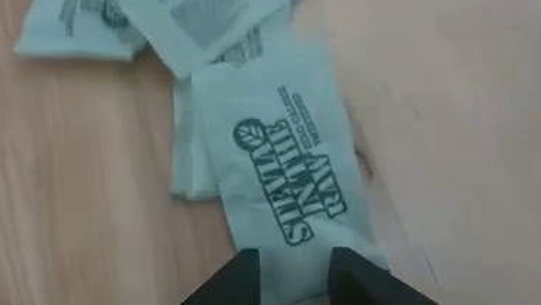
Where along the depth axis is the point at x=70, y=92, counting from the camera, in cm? 13 cm
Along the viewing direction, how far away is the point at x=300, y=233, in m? 0.12 m
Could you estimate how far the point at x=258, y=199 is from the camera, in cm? 12 cm
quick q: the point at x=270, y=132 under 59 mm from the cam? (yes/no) No
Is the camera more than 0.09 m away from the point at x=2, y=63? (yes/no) Yes
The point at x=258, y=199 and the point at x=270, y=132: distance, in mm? 19 mm
